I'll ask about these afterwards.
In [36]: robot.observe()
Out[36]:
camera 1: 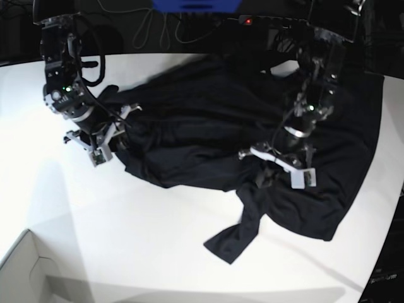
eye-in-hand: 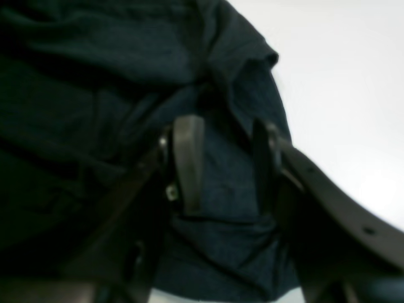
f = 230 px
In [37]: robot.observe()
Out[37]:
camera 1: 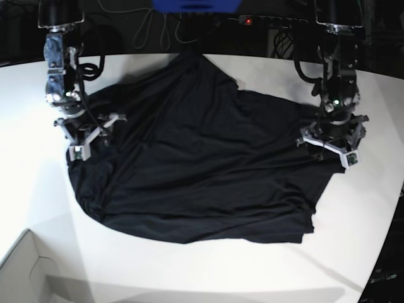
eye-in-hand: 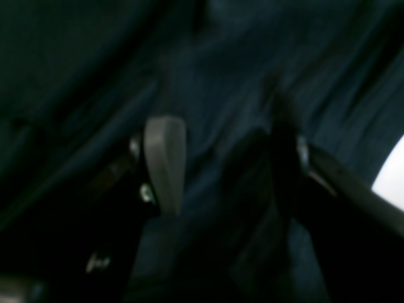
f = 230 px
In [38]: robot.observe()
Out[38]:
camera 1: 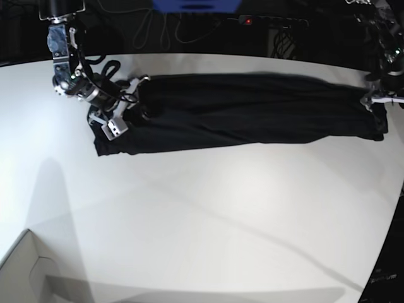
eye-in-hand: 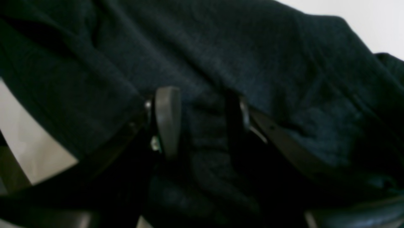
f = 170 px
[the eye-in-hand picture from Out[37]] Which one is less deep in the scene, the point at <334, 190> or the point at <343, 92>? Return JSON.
{"result": "point at <334, 190>"}
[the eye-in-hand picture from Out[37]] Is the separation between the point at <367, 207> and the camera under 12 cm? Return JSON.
{"result": true}
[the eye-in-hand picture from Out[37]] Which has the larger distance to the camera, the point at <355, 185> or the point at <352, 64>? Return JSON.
{"result": "point at <352, 64>"}
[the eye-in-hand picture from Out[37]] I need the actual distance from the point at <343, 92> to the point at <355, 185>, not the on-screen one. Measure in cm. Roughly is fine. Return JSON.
{"result_cm": 6}
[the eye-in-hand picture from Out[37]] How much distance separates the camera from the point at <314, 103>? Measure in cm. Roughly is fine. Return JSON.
{"result_cm": 11}
